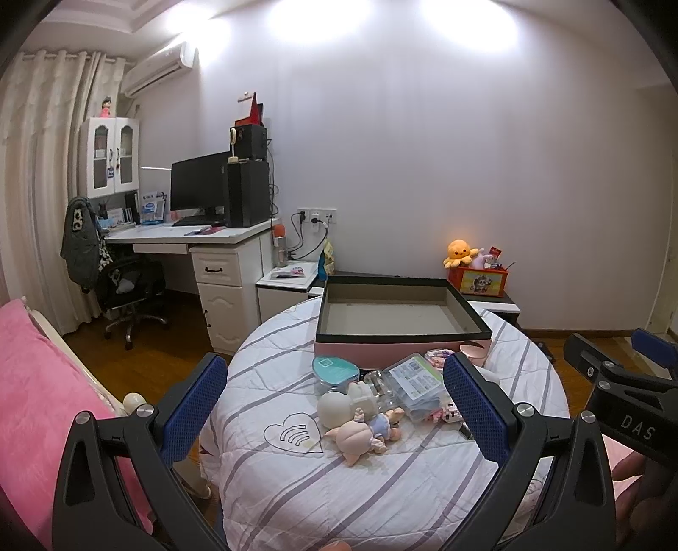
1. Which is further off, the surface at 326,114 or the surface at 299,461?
The surface at 326,114
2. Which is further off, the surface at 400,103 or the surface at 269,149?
The surface at 269,149
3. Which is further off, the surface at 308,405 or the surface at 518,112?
The surface at 518,112
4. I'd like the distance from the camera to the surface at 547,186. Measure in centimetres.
117.2 cm
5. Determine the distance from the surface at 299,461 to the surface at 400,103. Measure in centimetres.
163.0 cm
